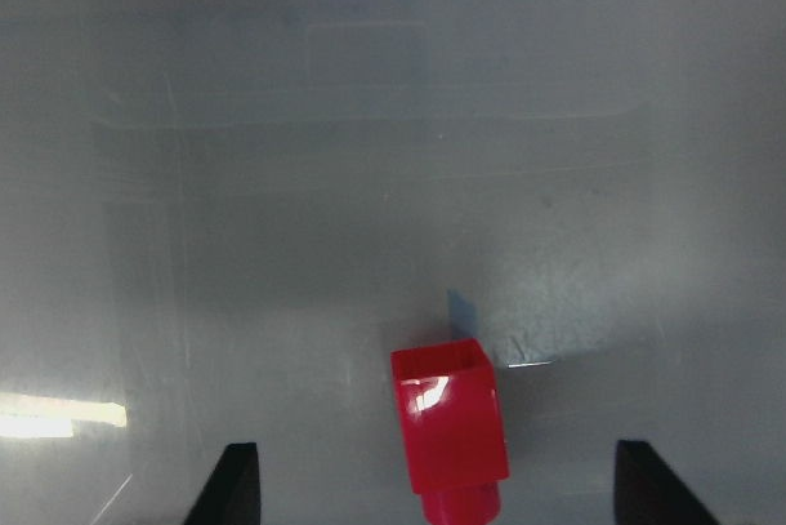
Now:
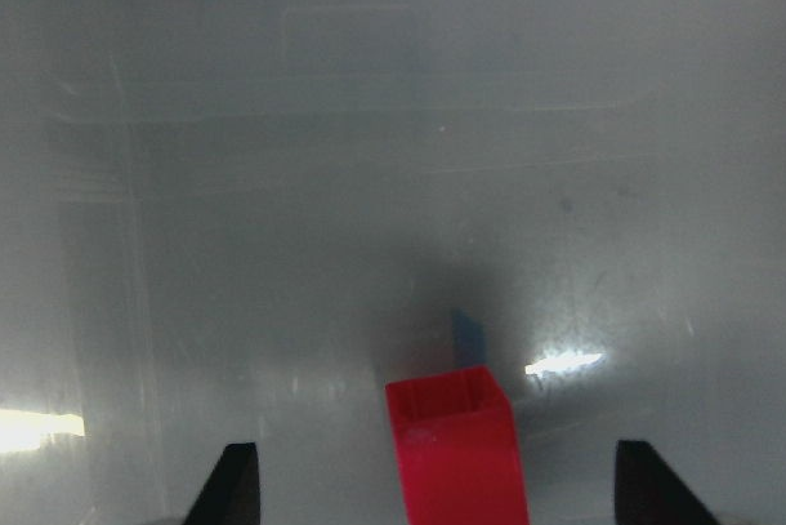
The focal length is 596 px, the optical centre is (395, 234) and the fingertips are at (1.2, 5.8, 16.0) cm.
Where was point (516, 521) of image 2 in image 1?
[497, 463]
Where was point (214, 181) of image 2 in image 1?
[243, 181]
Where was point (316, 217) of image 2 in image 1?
[331, 212]
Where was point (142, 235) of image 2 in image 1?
[177, 230]
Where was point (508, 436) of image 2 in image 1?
[489, 390]
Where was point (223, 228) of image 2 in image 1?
[249, 224]
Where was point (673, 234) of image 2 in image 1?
[640, 229]
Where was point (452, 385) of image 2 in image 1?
[447, 354]
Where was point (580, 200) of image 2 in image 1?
[559, 199]
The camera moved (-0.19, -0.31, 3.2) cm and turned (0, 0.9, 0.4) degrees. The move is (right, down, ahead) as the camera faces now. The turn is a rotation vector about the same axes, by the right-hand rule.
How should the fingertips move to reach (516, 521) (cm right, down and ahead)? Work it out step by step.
Same point in image 1: (497, 463)
Lens distortion: small
Without the rotation = (497, 463) rotated by (0, -0.9, -0.4) degrees = (489, 462)
Shift in y = 462 - 521 = -59 px
Pixels from centre = 462 - 234 = 228 px
Depth = (focal length · move down - pixels from centre · move ahead) / shift = (596 · (-0.31) - 228 · 3.2) / (-59) = (-184.76 - 729.6) / (-59) = -914.36 / (-59) = 15.5 cm
Right of the camera = (x - centre x) · depth / focal length = (516 - 395) · 15.5 / 596 = 3.1 cm
Down from the camera = (y - centre y) · depth / focal length = (521 - 234) · 15.5 / 596 = 7.5 cm
Offset = (right, down, depth) - fingertips = (3.1, 7.5, 15.5) - (1.2, 5.8, 16.0) = (1.9, 1.7, -0.5) cm
Between the fingers? maybe
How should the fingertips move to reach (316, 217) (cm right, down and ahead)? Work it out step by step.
Same point in image 1: (331, 212)
Lens distortion: small
Without the rotation = (331, 212) rotated by (0, -0.9, -0.4) degrees = (321, 212)
Shift in x = 321 - 316 = 5 px, too small to triangulate
Estimated depth ≈ 18.0 cm
Right of the camera = (x - centre x) · depth / focal length = (316 - 395) · 18.0 / 596 = -2.4 cm
Down from the camera = (y - centre y) · depth / focal length = (217 - 234) · 18.0 / 596 = -0.5 cm
Offset = (right, down, depth) - fingertips = (-2.4, -0.5, 18.0) - (1.2, 5.8, 16.0) = (-3.6, -6.3, 2.0) cm
Between the fingers? no
